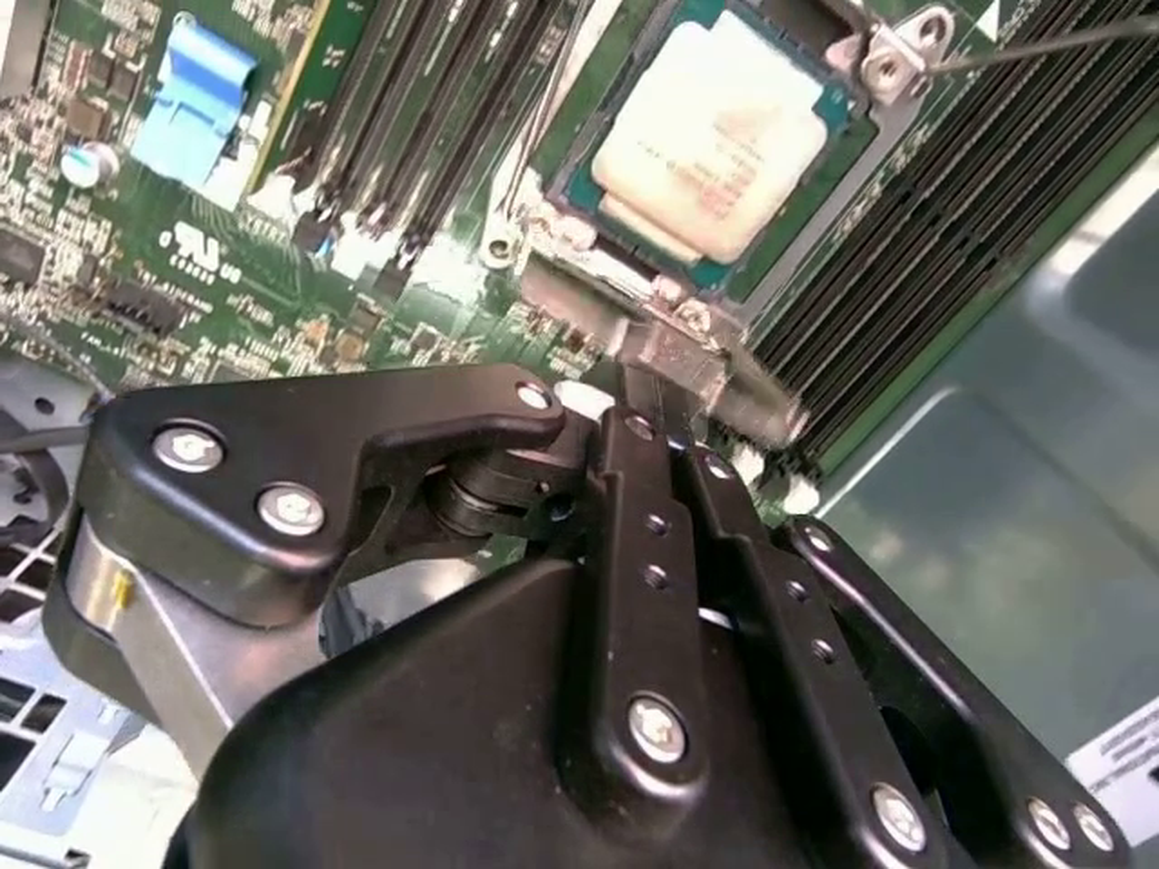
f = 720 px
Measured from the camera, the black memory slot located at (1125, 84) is 6.3in away.
